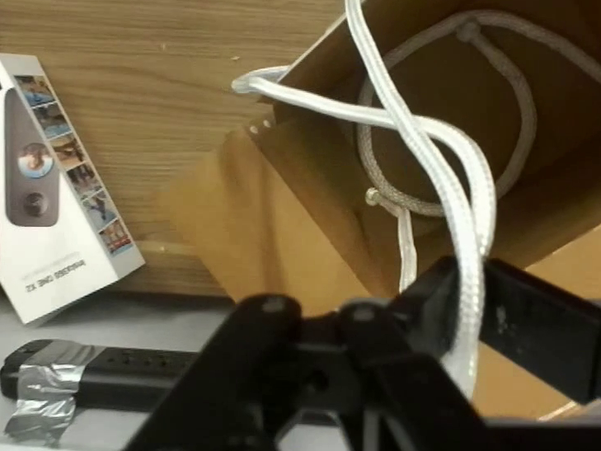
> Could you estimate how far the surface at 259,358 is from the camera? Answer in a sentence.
Its depth is about 108 millimetres.
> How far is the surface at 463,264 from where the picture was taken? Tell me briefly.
About 149 millimetres.
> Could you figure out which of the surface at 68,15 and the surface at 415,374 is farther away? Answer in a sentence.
That's the surface at 68,15.
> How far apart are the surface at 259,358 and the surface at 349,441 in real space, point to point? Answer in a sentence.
It's about 31 millimetres.
